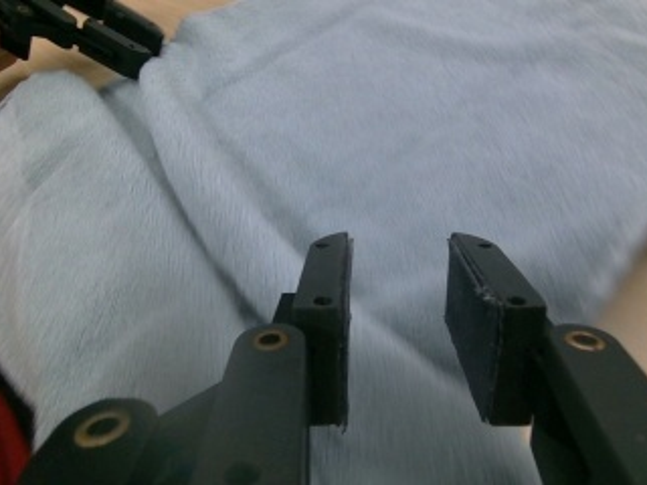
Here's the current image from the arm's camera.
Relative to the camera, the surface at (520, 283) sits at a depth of 7.7 centimetres.
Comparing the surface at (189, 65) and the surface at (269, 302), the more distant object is the surface at (189, 65).
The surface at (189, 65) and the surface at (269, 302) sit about 22.2 centimetres from each other.
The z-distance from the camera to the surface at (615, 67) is 22.1 centimetres.
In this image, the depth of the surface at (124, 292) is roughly 16.9 centimetres.
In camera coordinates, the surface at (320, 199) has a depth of 21.4 centimetres.
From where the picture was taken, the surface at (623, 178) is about 18.0 centimetres away.
